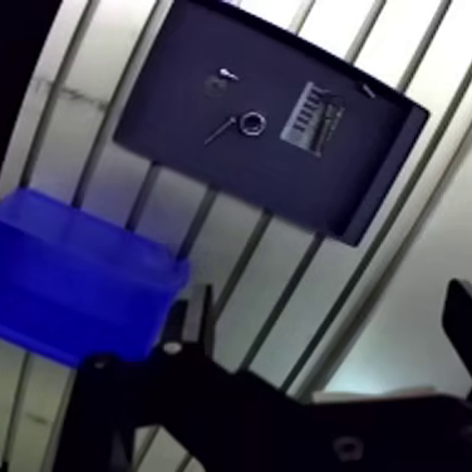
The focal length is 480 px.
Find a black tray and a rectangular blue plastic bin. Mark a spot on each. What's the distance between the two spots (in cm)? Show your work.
Black tray: at (321, 188), depth ≈ 38.6 cm
Rectangular blue plastic bin: at (73, 284), depth ≈ 41.0 cm
Difference across the image ≈ 23.0 cm
Depth difference = 41.0 - 38.6 = 2.4 cm
Total distance = √(difference across the image² + depth difference²) = √(23.0² + 2.4²) = 23.1 cm
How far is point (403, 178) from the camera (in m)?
0.395
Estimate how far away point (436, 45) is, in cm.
35.1
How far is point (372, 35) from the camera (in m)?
0.346
